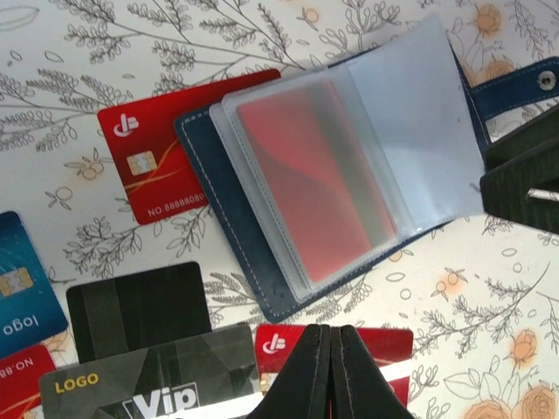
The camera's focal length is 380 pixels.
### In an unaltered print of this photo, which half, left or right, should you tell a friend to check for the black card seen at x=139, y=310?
left

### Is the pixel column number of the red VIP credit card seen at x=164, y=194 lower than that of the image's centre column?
yes

